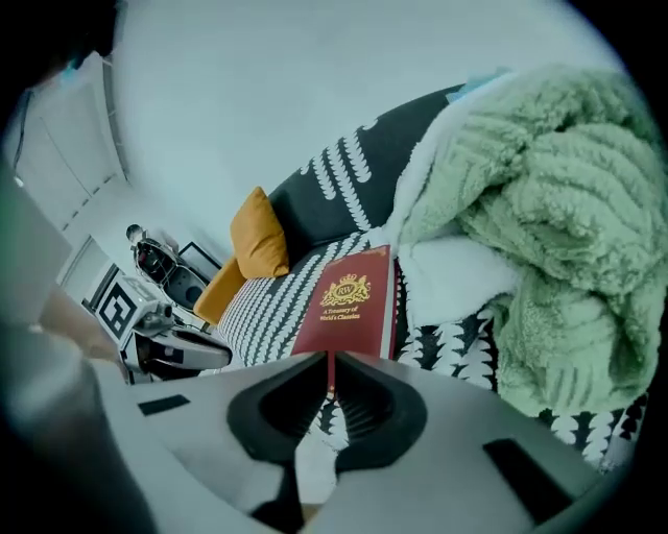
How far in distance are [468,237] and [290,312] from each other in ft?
1.446

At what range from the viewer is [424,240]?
0.759 feet

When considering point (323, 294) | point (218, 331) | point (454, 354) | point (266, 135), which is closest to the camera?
point (454, 354)

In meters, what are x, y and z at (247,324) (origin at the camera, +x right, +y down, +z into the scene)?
(-0.322, 0.207, 0.526)

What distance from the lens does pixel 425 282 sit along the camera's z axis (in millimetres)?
222

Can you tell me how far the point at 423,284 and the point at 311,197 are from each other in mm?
470

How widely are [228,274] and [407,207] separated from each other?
1007mm

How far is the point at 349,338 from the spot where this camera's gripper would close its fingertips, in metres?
0.125

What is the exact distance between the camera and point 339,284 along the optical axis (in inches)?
12.09

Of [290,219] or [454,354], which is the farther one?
[290,219]

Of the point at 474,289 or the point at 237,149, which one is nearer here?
the point at 474,289

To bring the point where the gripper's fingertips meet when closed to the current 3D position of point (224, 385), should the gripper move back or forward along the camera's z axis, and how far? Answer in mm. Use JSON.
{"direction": "back", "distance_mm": 54}

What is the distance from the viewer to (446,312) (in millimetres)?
181

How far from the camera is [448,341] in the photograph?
0.162 m

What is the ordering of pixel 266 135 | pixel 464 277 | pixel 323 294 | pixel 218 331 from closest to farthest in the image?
pixel 464 277
pixel 323 294
pixel 266 135
pixel 218 331

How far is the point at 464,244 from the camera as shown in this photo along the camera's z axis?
17.7 centimetres

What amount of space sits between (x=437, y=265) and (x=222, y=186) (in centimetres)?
104.7

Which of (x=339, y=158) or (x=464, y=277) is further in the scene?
(x=339, y=158)

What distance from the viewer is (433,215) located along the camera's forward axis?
6.11 inches

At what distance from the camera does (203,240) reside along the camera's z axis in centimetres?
140.4

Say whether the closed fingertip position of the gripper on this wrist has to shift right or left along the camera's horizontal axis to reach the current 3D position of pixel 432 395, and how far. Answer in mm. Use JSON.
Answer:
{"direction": "right", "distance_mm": 45}

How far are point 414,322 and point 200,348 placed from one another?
0.953 ft

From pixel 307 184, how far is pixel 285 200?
0.459 feet

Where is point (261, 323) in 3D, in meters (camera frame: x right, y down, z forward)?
(-0.241, 0.179, 0.477)

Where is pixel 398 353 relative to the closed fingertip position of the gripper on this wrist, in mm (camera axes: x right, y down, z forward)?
(98, 68, 98)

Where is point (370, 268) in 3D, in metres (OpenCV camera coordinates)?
(0.065, -0.001, 0.289)

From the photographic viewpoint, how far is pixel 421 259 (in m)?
0.238
